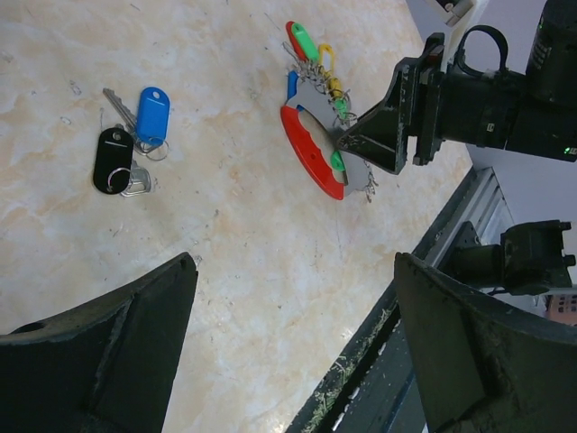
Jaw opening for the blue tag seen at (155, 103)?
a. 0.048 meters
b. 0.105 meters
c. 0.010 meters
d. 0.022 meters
d
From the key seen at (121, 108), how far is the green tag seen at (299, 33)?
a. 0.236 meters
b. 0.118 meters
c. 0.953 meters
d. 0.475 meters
a
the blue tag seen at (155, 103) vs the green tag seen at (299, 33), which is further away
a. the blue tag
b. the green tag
b
